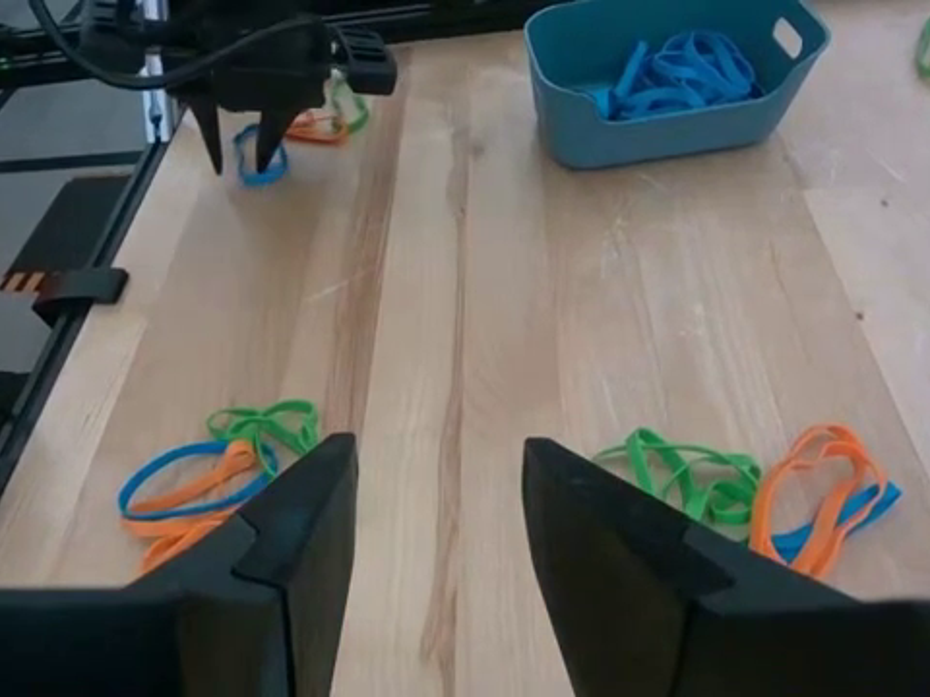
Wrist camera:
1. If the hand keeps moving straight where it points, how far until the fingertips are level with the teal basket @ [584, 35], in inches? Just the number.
14.0
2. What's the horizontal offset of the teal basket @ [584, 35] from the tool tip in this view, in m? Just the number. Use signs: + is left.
-0.117
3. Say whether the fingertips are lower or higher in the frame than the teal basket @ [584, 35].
lower
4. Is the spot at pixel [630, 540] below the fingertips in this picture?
yes
